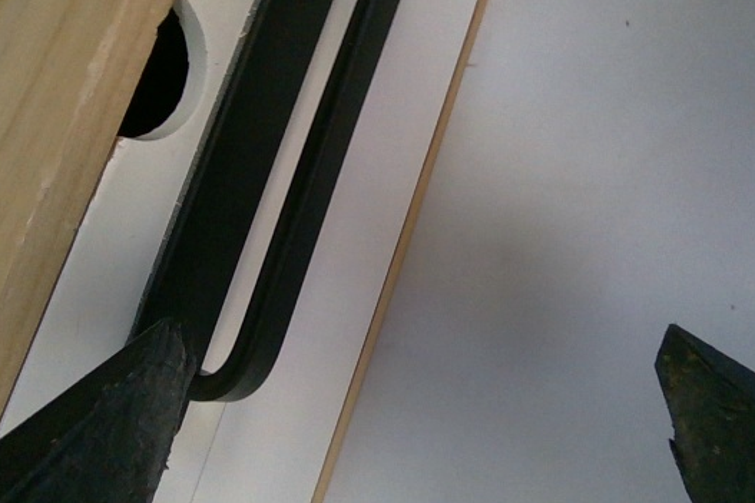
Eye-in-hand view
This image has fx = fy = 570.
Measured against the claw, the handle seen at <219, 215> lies left.
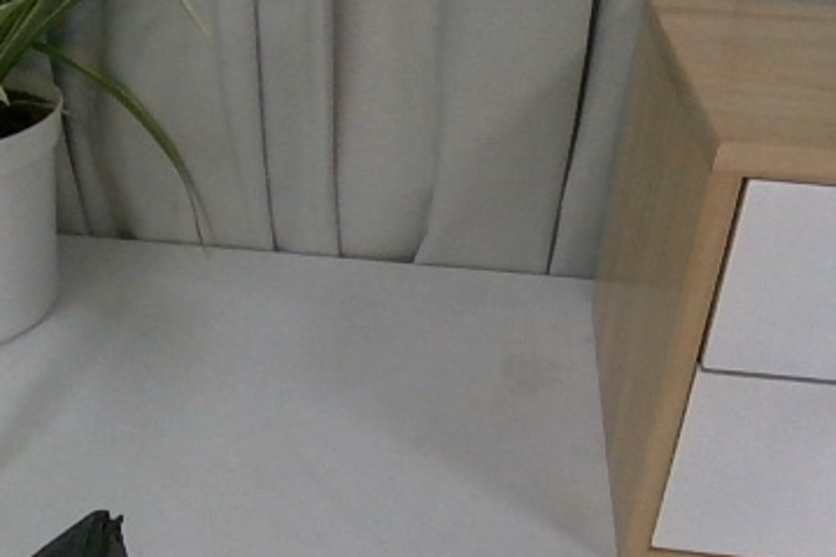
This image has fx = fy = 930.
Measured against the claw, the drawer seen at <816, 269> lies right.
